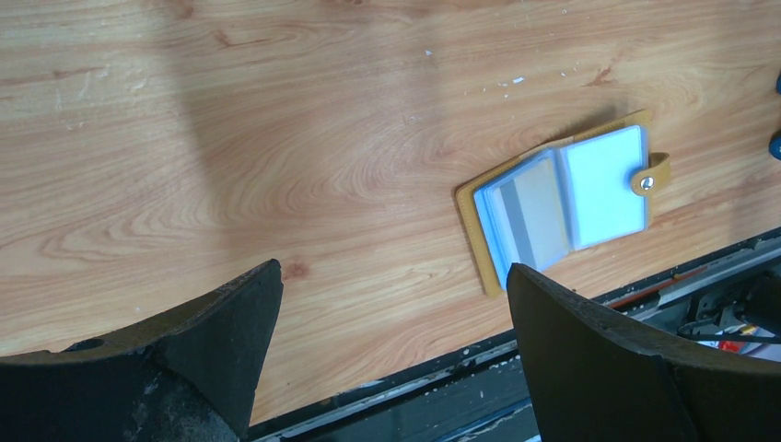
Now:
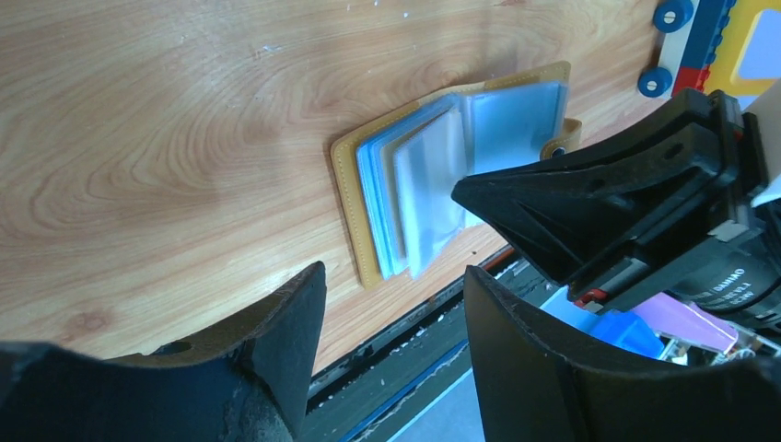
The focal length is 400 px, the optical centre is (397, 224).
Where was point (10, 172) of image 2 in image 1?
[283, 178]
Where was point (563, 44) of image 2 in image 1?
[656, 112]
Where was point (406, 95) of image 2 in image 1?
[506, 149]
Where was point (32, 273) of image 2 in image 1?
[279, 233]
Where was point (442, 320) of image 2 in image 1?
hidden
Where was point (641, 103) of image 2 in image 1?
[777, 168]
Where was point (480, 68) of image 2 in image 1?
[569, 130]
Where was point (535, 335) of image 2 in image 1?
on the gripper
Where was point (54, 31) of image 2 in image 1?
[315, 111]
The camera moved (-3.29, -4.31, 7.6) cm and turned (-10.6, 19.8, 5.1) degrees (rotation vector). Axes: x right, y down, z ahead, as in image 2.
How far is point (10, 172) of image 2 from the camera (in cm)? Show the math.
Match in image 1: (283, 178)
Lens distortion: small
Corrected for the turn = (283, 178) rotated by (10.6, -19.8, -5.1) degrees = (91, 103)
Shift in x = 91 - 10 = 81 px
Pixels from centre = 91 - 397 = -306 px
Depth = (focal length * move right - pixels from centre * move ahead) / shift = (400 * (-3.29) - (-306) * 7.6) / 81 = (-1316 - (-2325.6)) / 81 = 1009.6 / 81 = 12.5 cm
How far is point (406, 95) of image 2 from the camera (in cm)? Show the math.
Match in image 1: (506, 149)
Lens distortion: small
Corrected for the turn = (506, 149) rotated by (10.6, -19.8, -5.1) degrees = (356, 68)
Shift in x = 356 - 406 = -50 px
Pixels from centre = 356 - 397 = -41 px
Depth = (focal length * move right - pixels from centre * move ahead) / shift = (400 * (-3.29) - (-41) * 7.6) / (-50) = (-1316 - (-311.6)) / (-50) = -1004.4 / (-50) = 20.1 cm
